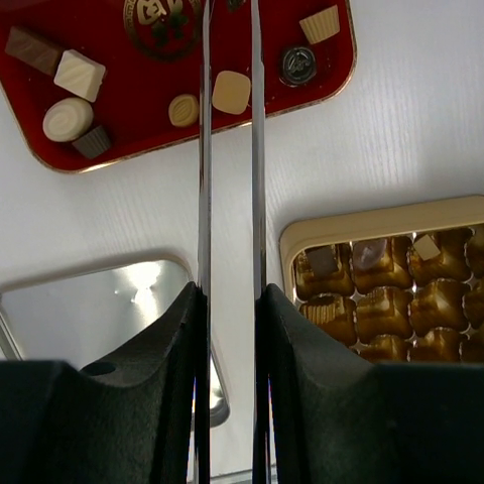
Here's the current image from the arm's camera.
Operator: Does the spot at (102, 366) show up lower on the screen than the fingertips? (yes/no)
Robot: Yes.
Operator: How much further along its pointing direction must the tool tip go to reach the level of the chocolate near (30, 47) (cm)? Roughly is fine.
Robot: ~19 centimetres.
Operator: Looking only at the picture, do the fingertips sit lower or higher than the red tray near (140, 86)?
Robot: Lower.
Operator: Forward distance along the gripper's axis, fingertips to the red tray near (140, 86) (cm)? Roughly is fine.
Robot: ~19 centimetres.
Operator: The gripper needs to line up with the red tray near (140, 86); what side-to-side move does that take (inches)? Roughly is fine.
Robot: 3 inches to the left.
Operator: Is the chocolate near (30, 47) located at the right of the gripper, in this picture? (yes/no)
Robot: No.
